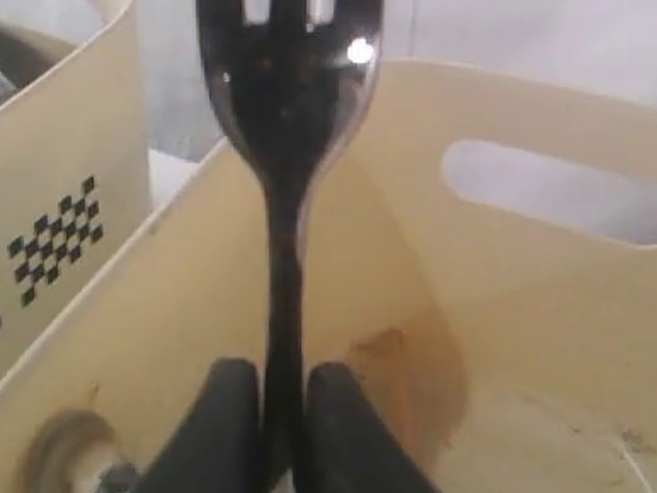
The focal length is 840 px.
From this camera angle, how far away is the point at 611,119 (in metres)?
0.275

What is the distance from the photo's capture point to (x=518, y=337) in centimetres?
35.5

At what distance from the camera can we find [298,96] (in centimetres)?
10.7

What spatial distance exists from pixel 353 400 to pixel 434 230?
0.239 metres

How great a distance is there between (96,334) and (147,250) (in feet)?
0.090

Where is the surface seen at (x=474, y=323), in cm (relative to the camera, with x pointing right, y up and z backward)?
(6.1, -3.2, -36.2)

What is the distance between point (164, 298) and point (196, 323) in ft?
0.084

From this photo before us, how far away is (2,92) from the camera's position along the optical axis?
1.052 feet

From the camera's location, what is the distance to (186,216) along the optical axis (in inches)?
9.66

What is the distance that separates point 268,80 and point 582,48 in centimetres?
32.9

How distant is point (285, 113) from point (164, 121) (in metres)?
0.461

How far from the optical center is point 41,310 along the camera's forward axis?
1.100 feet

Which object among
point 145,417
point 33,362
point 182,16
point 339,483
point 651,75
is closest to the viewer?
point 339,483

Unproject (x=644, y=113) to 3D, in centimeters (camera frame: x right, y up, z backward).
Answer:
(9.9, 4.2, -26.9)

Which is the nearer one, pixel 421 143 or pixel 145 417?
pixel 145 417

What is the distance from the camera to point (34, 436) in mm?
204

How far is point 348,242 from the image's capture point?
342mm

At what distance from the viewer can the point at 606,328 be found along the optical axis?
329 millimetres

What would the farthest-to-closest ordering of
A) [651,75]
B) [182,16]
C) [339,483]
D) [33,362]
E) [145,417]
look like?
[182,16]
[651,75]
[145,417]
[33,362]
[339,483]

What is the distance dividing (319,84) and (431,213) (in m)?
0.229

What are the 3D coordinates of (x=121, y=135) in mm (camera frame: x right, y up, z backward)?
(-83, 45, -330)

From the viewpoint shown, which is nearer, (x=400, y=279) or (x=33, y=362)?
(x=33, y=362)

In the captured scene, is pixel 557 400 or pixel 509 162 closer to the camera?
pixel 557 400
